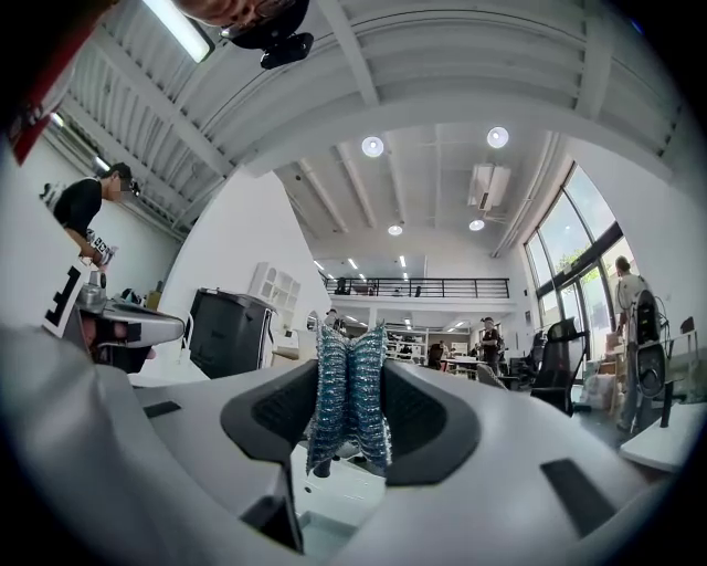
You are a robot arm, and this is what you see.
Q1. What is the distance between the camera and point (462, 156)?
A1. Looks like 321.2 cm.

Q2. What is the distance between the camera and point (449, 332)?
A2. Looks like 555.6 cm.

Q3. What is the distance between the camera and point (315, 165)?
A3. Looks like 446.2 cm.

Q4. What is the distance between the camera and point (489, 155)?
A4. Looks like 285.3 cm.

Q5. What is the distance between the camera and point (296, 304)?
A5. Looks like 325.4 cm.

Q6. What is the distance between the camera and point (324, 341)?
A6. Looks like 9.7 cm.

